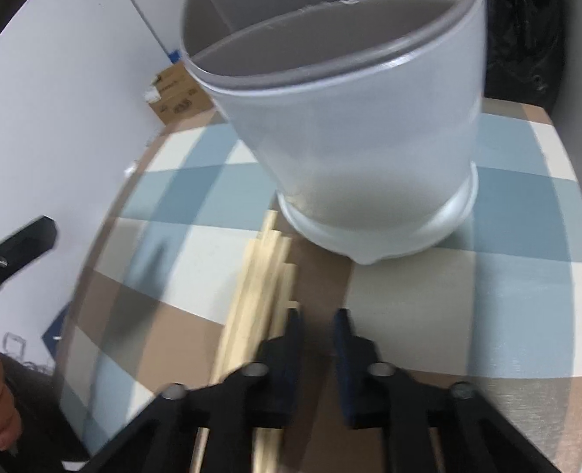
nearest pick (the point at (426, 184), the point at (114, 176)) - the point at (426, 184)
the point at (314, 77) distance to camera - 0.051 meters
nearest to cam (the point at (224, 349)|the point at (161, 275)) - the point at (224, 349)
